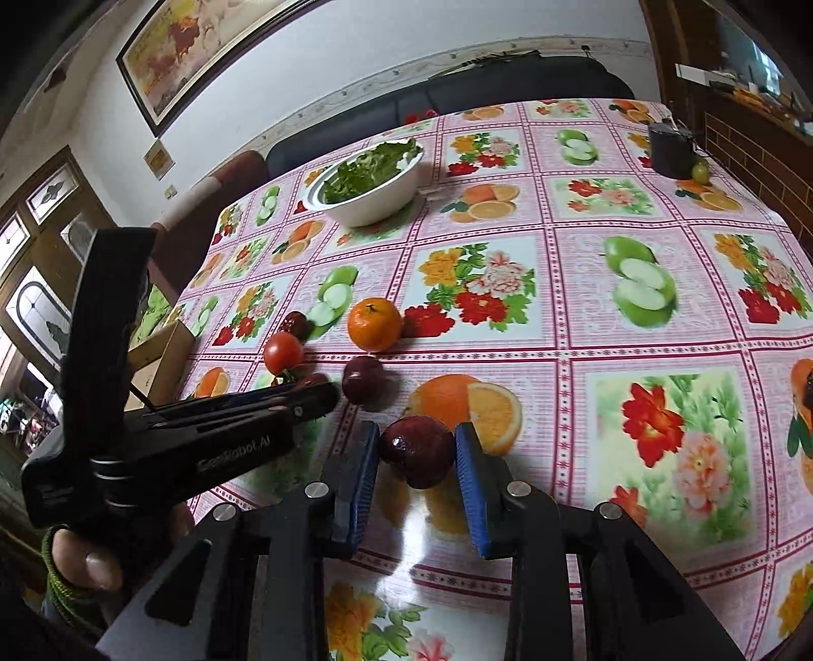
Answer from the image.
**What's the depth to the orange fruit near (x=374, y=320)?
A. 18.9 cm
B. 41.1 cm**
A

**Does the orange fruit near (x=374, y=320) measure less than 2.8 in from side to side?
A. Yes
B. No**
A

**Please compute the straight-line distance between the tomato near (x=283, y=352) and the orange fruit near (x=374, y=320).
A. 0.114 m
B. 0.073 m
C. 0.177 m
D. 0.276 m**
B

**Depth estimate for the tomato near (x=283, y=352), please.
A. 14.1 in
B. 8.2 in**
B

